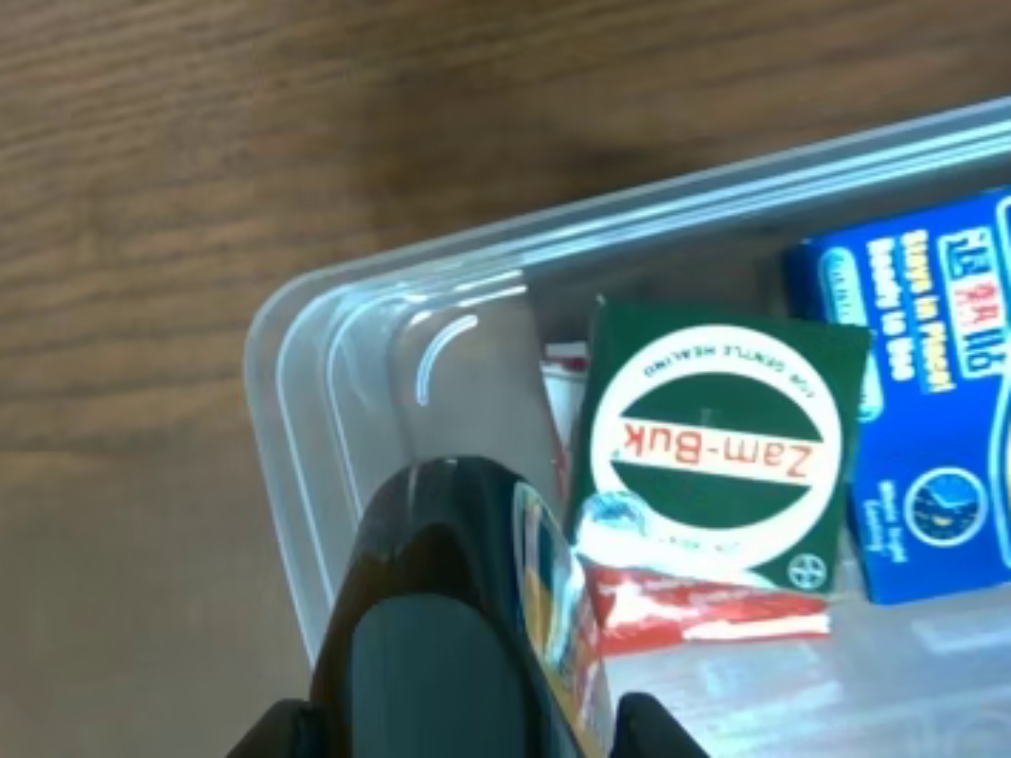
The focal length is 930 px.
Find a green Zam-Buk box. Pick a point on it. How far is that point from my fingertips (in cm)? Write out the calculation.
Where the fingertips would meet: pixel (433, 744), depth: about 9.5 cm
Green Zam-Buk box: pixel (714, 432), depth: about 20.7 cm
Forward = object depth - fingertip depth = 20.7 - 9.5 = 11.2 cm
Right of the fingertips: about 6.2 cm
Down from the fingertips: about -3.0 cm
Distance = sqrt(forward^2 + right^2 + down^2) = sqrt(11.2^2 + 6.2^2 + (-3.0)^2) = 13.1 cm
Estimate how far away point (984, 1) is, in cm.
25.2
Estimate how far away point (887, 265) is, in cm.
23.2
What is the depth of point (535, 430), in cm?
27.9
